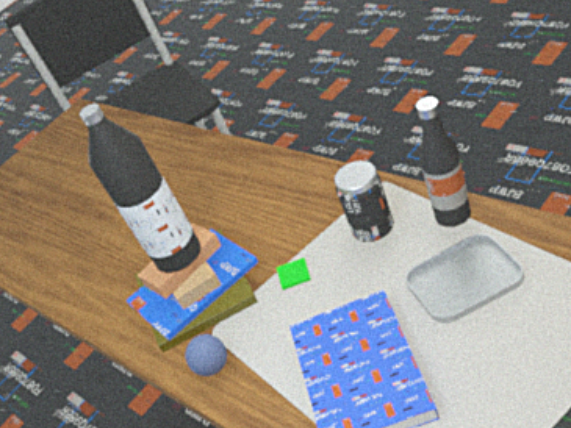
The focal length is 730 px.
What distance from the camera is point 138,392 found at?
2.117 meters

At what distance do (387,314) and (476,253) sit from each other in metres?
0.183

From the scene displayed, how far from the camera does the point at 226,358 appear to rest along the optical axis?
1144mm

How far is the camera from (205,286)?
1.243 m

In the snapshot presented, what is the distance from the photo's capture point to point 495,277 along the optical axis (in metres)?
1.118

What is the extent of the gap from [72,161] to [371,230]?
90.0cm

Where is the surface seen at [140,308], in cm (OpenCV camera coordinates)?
(-25.9, 16.8, 128.4)

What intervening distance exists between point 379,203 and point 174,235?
0.340m

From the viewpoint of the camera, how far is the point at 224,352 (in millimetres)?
1139

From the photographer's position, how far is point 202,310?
124.4 centimetres

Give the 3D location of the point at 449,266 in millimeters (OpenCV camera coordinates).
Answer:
(259, 83, 1163)

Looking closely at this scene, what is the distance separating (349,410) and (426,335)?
0.173 metres

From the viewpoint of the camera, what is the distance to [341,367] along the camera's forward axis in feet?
3.463

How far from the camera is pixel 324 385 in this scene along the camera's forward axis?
1.043 m

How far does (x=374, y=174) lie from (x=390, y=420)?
408mm

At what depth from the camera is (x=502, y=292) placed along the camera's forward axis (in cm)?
108.8

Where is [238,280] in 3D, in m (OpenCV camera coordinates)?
(-0.082, 0.116, 1.271)

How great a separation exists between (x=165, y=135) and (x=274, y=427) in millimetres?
906
